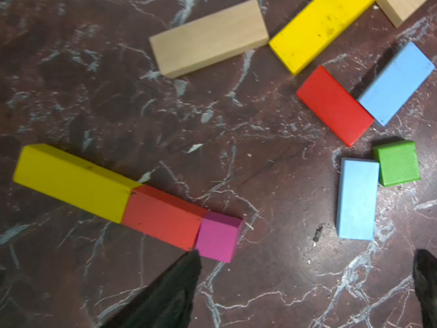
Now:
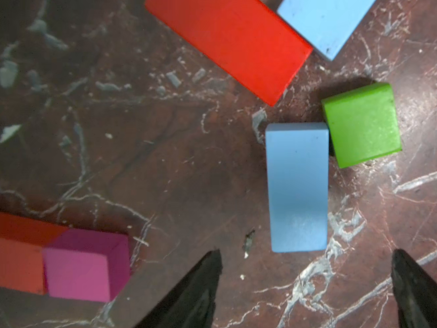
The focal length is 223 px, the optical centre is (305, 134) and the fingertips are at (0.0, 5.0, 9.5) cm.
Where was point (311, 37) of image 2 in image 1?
[374, 114]
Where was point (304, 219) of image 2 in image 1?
[360, 217]
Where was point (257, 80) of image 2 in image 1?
[344, 132]
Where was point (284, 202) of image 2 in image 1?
[350, 205]
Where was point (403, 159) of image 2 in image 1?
[420, 188]
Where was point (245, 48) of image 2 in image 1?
[341, 117]
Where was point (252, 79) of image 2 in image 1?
[342, 132]
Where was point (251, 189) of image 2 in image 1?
[325, 197]
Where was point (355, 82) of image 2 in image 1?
[392, 138]
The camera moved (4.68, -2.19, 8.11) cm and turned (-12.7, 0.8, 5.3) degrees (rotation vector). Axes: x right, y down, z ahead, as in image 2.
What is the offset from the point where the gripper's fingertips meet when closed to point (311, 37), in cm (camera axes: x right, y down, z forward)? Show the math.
Match in image 1: (374, 114)
Lens distortion: small
Corrected for the turn = (374, 114) rotated by (12.7, -0.8, -5.3) degrees = (369, 56)
Shift in x = 369 - 311 = 58 px
Pixels from centre = 369 - 305 = 64 px
Depth = (focal length * move right - pixels from centre * move ahead) / shift = (223 * 4.68 - 64 * 8.11) / 58 = (1043.64 - 519.04) / 58 = 524.6 / 58 = 9.0 cm
Right of the camera ~ 0.2 cm
Down from the camera ~ -3.6 cm
From the fingertips = (right, down, depth) - fingertips = (0.2, -3.6, 9.0) - (0.0, 5.0, 9.5) = (0.2, -8.6, -0.5) cm
Between the fingers? no
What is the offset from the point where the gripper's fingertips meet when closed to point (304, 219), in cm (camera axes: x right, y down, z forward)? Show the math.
Match in image 1: (360, 217)
Lens distortion: small
Corrected for the turn = (360, 217) rotated by (12.7, -0.8, -5.3) degrees = (359, 159)
Shift in y = 159 - 219 = -60 px
Pixels from centre = 159 - 134 = 25 px
Depth = (focal length * move down - pixels from centre * move ahead) / shift = (223 * (-2.19) - 25 * 8.11) / (-60) = (-488.37 - 202.75) / (-60) = -691.12 / (-60) = 11.5 cm
Right of the camera ~ -0.1 cm
Down from the camera ~ 4.1 cm
From the fingertips = (right, down, depth) - fingertips = (-0.1, 4.1, 11.5) - (0.0, 5.0, 9.5) = (-0.1, -0.9, 2.0) cm
Between the fingers? no
